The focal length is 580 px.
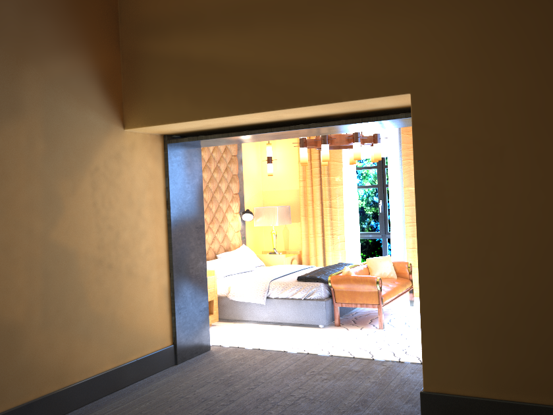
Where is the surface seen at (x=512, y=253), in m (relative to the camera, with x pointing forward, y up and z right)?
(3.69, -0.29, 1.47)

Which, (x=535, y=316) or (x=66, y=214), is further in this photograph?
(x=66, y=214)

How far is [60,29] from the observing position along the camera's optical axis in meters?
4.44

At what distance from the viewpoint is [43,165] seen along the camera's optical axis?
423 cm

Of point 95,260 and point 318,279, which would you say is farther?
point 318,279

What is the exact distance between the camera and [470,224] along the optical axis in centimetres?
380

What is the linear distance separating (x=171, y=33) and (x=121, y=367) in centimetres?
281

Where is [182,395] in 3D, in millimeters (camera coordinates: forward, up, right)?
(4659, -1505, -752)

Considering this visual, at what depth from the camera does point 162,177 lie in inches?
217

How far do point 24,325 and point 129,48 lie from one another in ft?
8.03

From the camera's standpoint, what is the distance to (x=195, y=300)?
5849 mm

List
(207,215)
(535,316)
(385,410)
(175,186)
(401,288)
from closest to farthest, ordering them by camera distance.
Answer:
(535,316)
(385,410)
(175,186)
(401,288)
(207,215)

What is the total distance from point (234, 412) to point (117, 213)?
6.24 feet

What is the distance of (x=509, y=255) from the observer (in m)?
3.70

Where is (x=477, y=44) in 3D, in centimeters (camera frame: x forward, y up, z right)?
(374, 104, 128)

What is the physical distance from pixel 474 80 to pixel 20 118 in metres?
3.09

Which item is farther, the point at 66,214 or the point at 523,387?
the point at 66,214

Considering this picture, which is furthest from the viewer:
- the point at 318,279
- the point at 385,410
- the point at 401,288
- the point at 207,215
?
the point at 207,215

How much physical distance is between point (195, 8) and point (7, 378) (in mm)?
3098

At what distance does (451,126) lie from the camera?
383 centimetres

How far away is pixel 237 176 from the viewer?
9.08 metres

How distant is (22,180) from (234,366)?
257 centimetres

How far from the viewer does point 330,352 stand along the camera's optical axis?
5.76 meters
